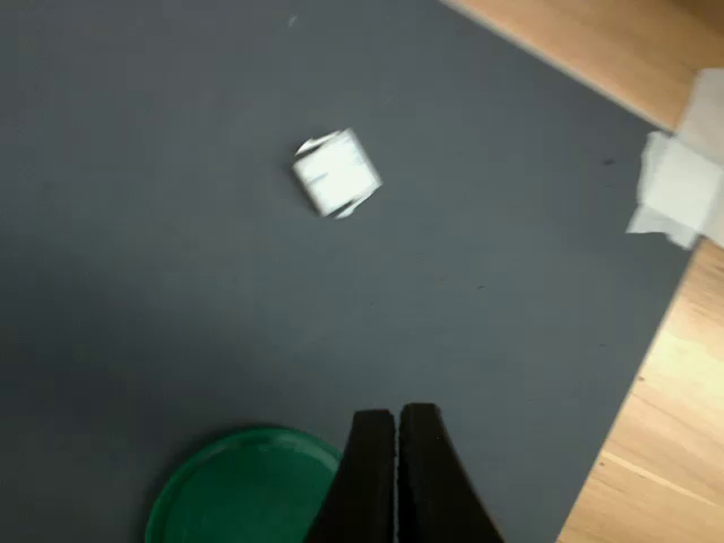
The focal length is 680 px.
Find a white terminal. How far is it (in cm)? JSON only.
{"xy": [335, 172], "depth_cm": 25.5}
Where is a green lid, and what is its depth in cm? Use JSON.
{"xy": [243, 485], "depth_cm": 26.1}
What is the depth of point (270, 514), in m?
0.264
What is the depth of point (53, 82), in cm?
24.1
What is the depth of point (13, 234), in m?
0.240
